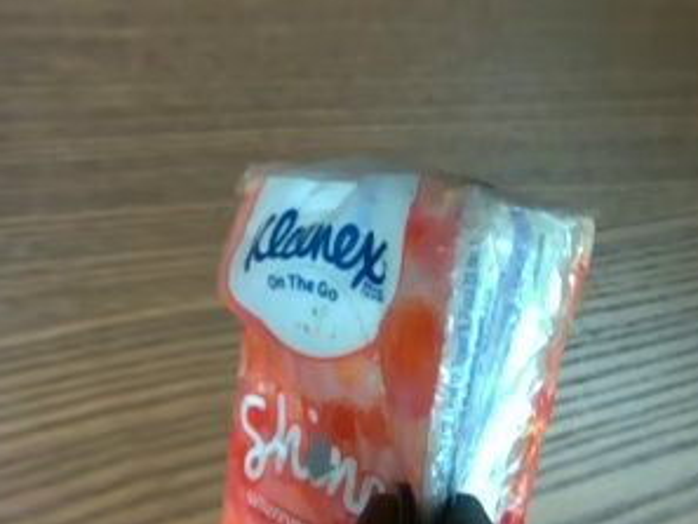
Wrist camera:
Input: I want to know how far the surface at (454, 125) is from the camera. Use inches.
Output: The surface at (454, 125) is at a depth of 9.3 inches.
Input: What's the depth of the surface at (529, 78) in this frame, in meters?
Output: In this image, the depth of the surface at (529, 78) is roughly 0.239 meters.
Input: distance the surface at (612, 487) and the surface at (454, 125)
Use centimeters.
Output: As the crow flies, the surface at (612, 487) to the surface at (454, 125) is 16.9 centimeters.
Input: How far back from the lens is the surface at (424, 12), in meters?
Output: Relative to the camera, the surface at (424, 12) sits at a depth of 0.222 meters.
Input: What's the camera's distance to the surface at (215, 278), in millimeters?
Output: The range from the camera to the surface at (215, 278) is 230 millimeters.
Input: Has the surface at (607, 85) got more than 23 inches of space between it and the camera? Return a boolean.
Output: False
